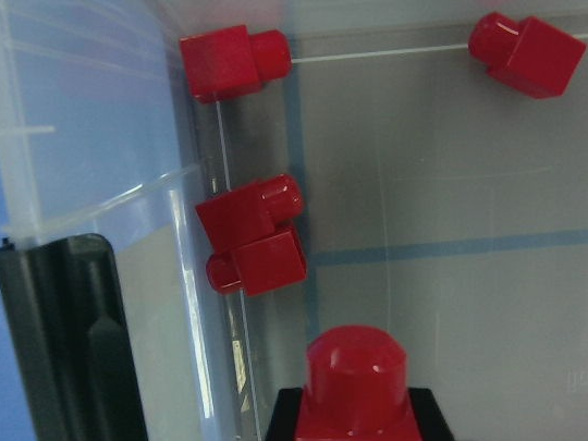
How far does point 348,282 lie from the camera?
336 mm

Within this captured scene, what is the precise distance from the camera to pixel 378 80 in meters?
0.31

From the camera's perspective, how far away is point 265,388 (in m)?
0.35

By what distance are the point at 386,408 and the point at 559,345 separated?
0.915ft

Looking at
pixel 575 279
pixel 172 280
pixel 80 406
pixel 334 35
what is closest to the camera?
pixel 80 406

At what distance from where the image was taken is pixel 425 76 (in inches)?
12.30

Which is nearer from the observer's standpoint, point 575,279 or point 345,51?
point 345,51

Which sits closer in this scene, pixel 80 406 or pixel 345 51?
pixel 80 406

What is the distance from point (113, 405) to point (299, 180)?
191 millimetres

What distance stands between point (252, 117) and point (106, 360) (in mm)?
191

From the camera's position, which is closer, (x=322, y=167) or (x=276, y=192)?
(x=276, y=192)

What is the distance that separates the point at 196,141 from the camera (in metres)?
0.32

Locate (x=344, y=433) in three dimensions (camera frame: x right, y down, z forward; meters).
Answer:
(0.012, 0.052, 0.121)

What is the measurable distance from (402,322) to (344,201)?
9.3 centimetres

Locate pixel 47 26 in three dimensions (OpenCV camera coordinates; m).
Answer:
(-0.080, -0.063, 0.169)

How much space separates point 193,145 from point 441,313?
198 millimetres

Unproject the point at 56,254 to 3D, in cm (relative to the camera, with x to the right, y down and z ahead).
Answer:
(-7.1, 1.0, 15.4)

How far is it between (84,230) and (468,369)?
0.914 feet

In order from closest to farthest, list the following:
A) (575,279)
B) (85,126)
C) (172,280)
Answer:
(85,126)
(172,280)
(575,279)

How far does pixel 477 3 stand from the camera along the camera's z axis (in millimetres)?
303

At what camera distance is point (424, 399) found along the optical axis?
14.4 centimetres

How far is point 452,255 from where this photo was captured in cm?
33.3

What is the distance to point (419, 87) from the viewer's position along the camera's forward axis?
12.34 inches
